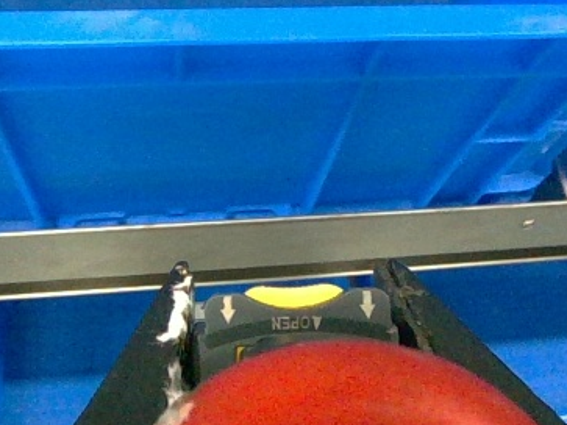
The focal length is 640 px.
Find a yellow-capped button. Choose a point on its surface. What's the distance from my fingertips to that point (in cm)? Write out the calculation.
Where the fingertips would meet: pixel (287, 291), depth ≈ 10.0 cm
Yellow-capped button: pixel (306, 296), depth ≈ 8.7 cm
Ahead = object depth − fingertip depth = 8.7 − 10.0 = -1.3 cm
Right of the fingertips ≈ 0.2 cm
Down from the fingertips ≈ -0.2 cm
Distance = √(ahead² + right² + down²) = √((-1.3)² + 0.2² + (-0.2)²) = 1.3 cm
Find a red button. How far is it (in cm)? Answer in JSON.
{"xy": [355, 421], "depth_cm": 6.3}
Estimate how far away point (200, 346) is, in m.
0.08
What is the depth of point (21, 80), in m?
0.21
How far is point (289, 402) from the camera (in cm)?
6.3
